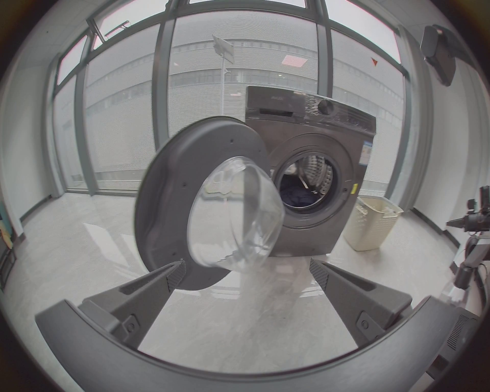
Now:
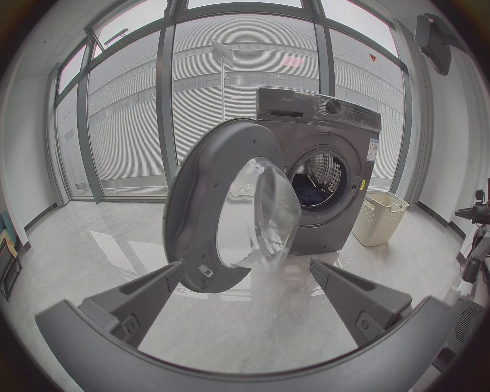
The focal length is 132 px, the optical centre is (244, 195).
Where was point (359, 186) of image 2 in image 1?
[351, 190]
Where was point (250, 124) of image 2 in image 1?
[228, 123]
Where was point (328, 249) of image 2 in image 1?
[317, 252]
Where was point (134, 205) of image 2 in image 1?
[128, 199]
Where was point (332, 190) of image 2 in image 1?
[324, 192]
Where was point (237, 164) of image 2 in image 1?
[210, 164]
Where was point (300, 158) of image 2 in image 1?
[289, 158]
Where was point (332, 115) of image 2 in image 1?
[324, 116]
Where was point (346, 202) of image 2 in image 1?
[336, 205]
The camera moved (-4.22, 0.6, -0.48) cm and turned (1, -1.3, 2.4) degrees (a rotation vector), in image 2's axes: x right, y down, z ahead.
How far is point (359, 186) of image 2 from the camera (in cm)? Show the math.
In image 1: (351, 190)
Lens distortion: too large to triangulate
Estimated depth ≈ 51.8 cm
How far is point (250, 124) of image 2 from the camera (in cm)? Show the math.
In image 1: (228, 123)
Lens distortion: too large to triangulate
Estimated depth ≈ 23.3 cm
